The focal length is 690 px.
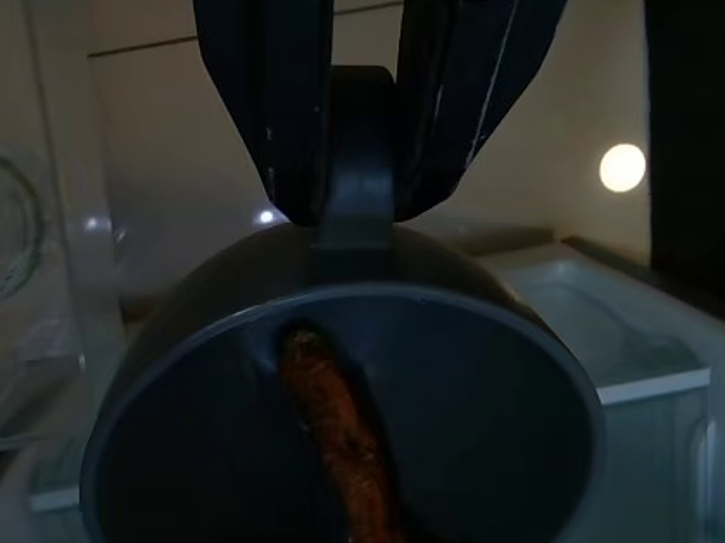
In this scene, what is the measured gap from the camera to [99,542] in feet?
0.412

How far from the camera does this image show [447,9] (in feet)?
0.233

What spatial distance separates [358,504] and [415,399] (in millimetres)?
36

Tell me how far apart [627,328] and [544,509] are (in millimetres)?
435

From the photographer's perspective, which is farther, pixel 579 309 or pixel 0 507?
pixel 579 309

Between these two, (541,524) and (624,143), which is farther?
(624,143)

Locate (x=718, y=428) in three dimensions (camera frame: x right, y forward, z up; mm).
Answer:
(250, 503, -111)

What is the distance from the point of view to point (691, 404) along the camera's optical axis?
1.676 feet

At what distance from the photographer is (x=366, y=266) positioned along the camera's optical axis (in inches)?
3.90

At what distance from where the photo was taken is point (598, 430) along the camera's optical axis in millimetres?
134

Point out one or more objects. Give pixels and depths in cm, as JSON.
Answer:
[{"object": "dark grey cup", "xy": [208, 459], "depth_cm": 17.4}]

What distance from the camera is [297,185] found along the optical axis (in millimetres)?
88

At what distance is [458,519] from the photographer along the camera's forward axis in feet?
0.572

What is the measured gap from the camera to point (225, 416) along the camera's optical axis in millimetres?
179

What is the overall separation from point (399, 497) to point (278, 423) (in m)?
0.038

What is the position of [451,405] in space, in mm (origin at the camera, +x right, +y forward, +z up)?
(23, 180, -35)

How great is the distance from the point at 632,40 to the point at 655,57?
0.032 meters

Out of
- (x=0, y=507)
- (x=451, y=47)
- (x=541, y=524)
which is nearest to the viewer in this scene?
(x=451, y=47)
